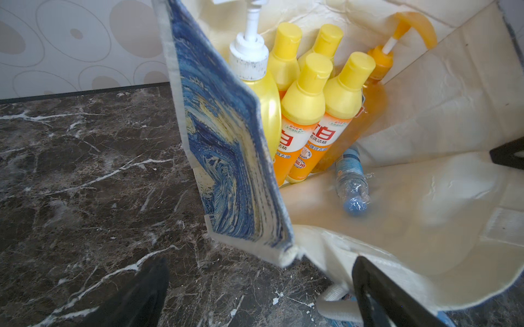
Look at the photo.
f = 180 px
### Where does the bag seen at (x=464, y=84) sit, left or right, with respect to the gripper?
right

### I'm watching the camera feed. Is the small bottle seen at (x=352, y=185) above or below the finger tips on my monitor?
Above

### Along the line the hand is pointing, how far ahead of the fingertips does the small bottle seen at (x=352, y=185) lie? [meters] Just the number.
0.192

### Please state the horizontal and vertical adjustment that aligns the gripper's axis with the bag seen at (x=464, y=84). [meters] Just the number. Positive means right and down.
[0.237, -0.069]

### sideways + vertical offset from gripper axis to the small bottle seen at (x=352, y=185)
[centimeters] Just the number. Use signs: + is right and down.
[15.3, 8.0]

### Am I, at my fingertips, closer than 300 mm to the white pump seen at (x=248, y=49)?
Yes

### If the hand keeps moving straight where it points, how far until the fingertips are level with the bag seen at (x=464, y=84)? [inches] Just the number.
6.5

